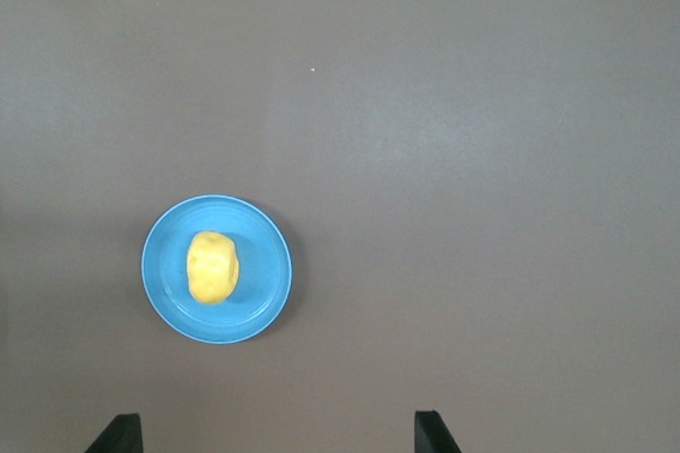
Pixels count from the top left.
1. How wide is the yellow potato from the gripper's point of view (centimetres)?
6.3
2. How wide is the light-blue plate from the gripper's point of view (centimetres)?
20.0
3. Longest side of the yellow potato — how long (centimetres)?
9.0
